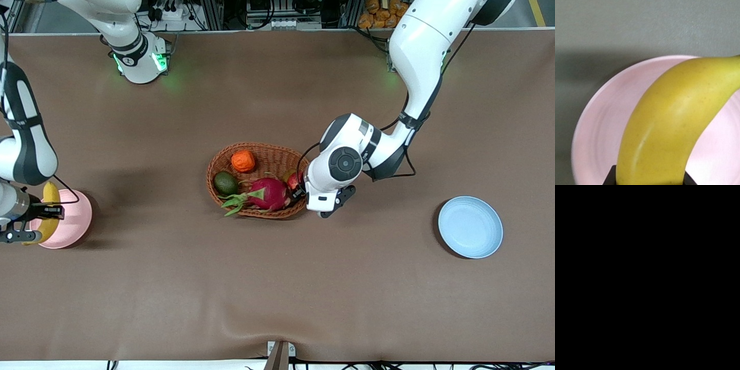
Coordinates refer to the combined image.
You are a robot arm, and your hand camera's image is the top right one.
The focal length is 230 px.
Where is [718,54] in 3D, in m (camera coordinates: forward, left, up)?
(0.228, -0.072, 0.039)

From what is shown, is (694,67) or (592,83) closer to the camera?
(694,67)

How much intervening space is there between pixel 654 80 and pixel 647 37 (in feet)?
0.142

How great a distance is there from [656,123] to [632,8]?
0.478 ft

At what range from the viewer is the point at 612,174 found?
0.151m

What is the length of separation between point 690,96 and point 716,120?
5.12 inches

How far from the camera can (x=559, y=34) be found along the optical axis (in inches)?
8.87

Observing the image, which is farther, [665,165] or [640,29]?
[640,29]

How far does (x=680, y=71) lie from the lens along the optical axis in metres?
0.122

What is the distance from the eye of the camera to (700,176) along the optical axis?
24.0 cm

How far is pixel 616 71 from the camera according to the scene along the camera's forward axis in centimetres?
23.1

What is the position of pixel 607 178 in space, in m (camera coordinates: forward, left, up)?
(0.146, 0.025, -0.055)

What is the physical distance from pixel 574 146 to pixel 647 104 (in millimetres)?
131

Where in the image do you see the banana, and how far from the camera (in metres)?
[675, 137], 0.114 metres

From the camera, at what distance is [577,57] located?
229 mm

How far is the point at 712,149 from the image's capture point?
0.773 feet

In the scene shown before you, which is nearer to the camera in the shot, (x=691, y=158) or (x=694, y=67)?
(x=694, y=67)

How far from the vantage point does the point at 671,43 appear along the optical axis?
0.742ft
